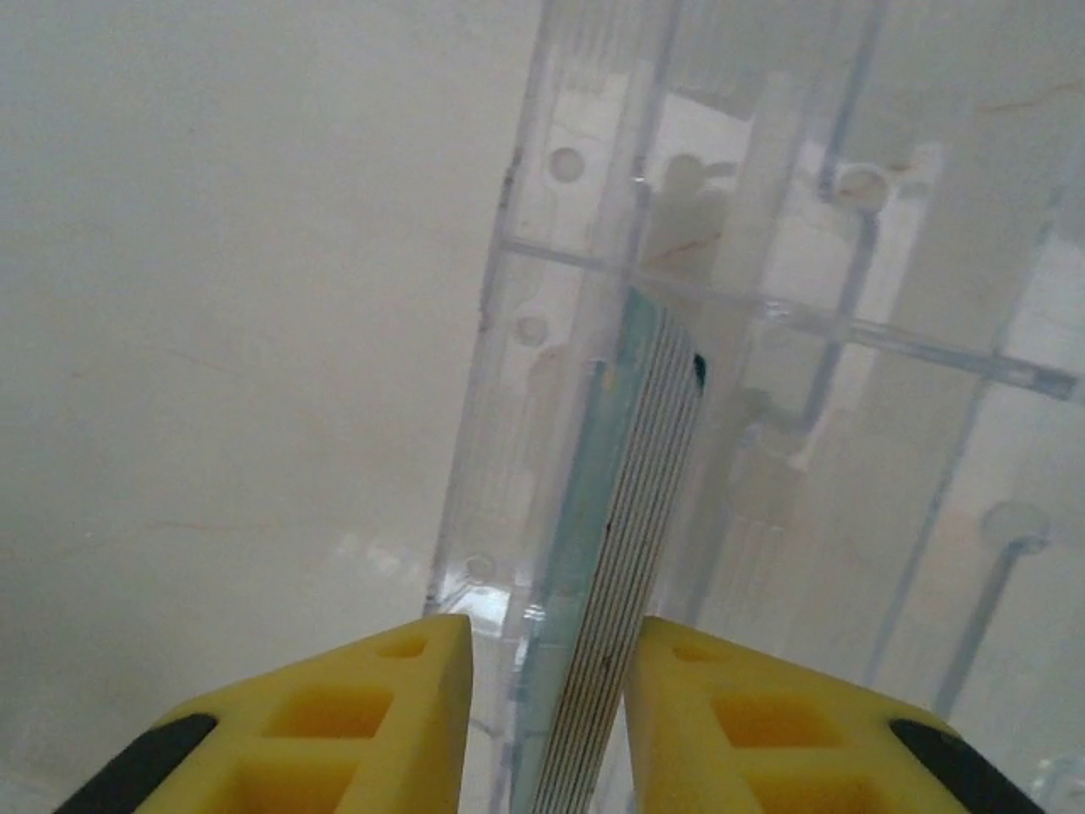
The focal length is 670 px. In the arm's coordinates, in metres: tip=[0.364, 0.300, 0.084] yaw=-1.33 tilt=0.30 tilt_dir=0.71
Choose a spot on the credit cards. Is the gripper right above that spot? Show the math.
Credit cards: pixel (638, 511)
Where the gripper would land: (548, 645)
Error right in the image ≈ 0.012 m
Error up in the image ≈ 0.023 m
Image right, in the arm's axes = (cos(yaw), sin(yaw)) = (cos(-1.33), sin(-1.33)) = (0.238, -0.971)
Image up, in the arm's axes = (-sin(yaw), cos(yaw)) = (0.971, 0.238)
Move = error right * image right + error up * image up = 0.012 * (0.238, -0.971) + 0.023 * (0.971, 0.238) = (0.025, -0.006) m
New position = tip + move = (0.364, 0.300) + (0.025, -0.006) = (0.389, 0.294) m
Distance to move = sqrt(0.025^2 + (-0.006)^2) = 0.026 m
Lined up (within 0.02 m)? 0.026 >= 0.02, so no
